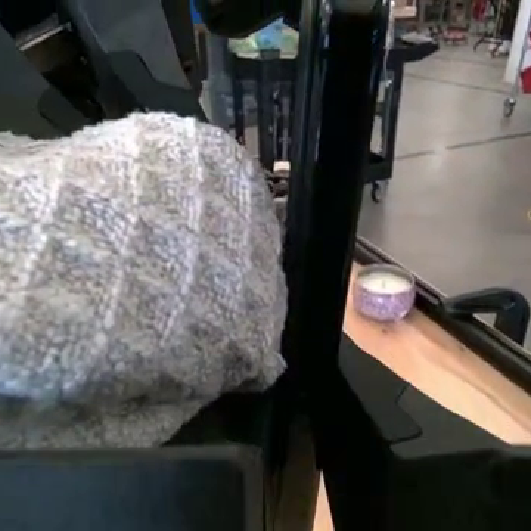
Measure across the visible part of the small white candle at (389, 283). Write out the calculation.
Real size ≈ 5.0 cm
Edge pixels: (360, 283), (410, 283)
Size in pixels = 410 - 360 = 50 px
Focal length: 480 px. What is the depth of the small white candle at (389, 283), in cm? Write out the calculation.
Distance = focal length × real size / size in pixels = 480 × 5.0 / 50 = 48.0 cm
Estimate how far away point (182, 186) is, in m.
0.06
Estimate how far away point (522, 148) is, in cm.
332.4
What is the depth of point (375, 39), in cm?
6.4
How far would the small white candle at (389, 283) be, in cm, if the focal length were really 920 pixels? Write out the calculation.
Distance = focal length × real size / size in pixels = 920 × 5.0 / 50 = 92.0 cm
